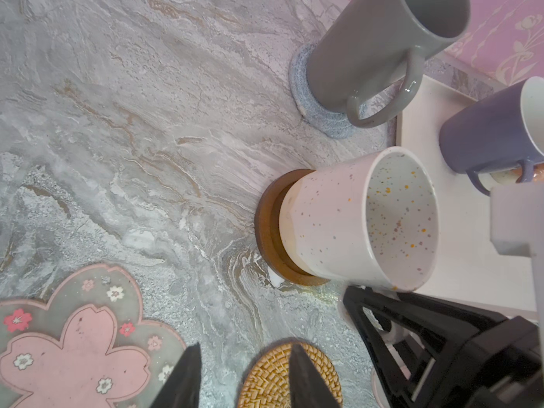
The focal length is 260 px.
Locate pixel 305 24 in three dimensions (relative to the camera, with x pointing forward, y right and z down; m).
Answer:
(0.314, 0.037, -0.195)

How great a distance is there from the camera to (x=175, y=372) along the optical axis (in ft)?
0.24

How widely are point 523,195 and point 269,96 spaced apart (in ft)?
0.72

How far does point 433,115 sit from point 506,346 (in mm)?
317

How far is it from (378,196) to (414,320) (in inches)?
4.08

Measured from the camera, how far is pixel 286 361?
242 millimetres

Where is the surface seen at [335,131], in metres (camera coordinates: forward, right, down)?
(0.303, 0.069, -0.075)

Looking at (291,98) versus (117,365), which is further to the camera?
(291,98)

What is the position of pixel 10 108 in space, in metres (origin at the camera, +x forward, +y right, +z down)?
(0.183, -0.201, -0.069)

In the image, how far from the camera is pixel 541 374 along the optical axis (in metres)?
0.13

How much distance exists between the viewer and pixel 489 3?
14.43 inches

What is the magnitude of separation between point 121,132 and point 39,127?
0.194 feet

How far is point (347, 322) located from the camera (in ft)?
0.92

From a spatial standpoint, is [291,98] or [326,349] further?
[291,98]

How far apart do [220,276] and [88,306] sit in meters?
0.10

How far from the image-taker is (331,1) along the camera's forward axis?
0.34 meters

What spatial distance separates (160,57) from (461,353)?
0.29m

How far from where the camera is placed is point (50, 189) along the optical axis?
18.7cm

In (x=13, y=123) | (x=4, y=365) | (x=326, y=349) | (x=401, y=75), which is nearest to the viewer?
(x=4, y=365)

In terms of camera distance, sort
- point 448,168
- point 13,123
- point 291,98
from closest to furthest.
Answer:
point 13,123
point 291,98
point 448,168

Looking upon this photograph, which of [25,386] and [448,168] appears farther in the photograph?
[448,168]

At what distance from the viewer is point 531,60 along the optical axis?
0.45 meters

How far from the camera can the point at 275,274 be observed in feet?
0.84
